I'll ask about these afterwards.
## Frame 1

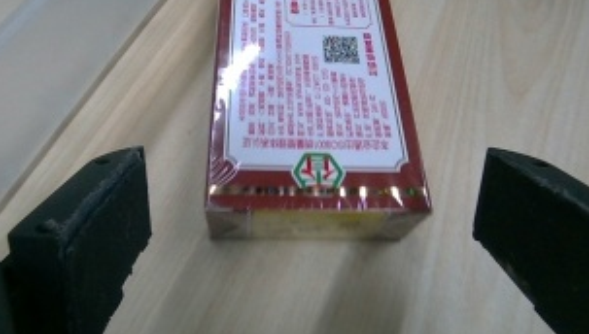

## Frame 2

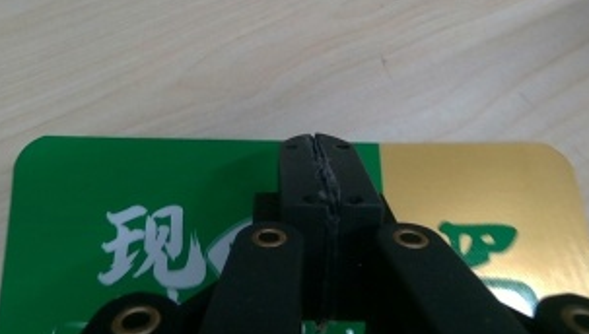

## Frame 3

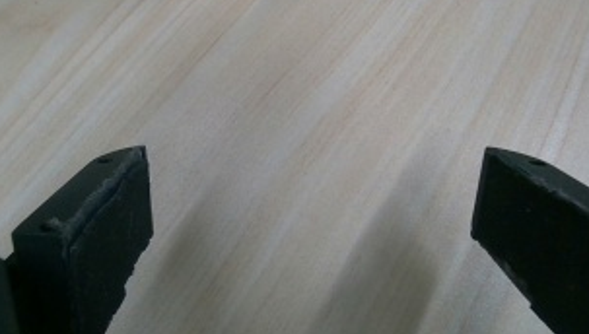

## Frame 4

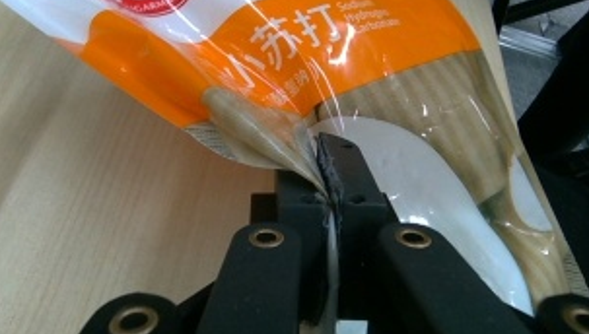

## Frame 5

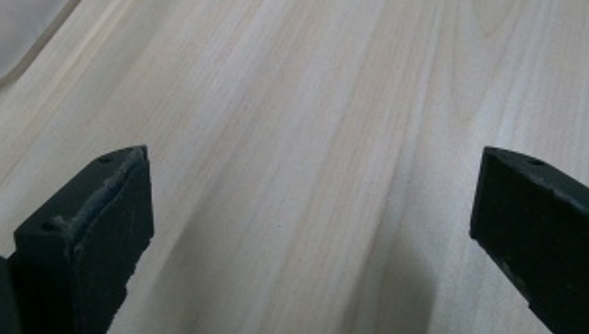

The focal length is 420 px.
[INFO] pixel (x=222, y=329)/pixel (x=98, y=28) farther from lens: pixel (x=98, y=28)
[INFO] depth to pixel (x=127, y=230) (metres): 0.080
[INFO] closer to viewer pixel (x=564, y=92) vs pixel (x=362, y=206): pixel (x=362, y=206)
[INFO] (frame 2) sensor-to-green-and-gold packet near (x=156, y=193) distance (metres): 0.120
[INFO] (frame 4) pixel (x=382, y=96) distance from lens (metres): 0.121
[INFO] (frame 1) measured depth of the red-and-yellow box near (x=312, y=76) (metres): 0.126
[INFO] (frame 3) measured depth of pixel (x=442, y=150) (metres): 0.131
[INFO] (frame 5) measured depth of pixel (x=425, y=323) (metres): 0.116
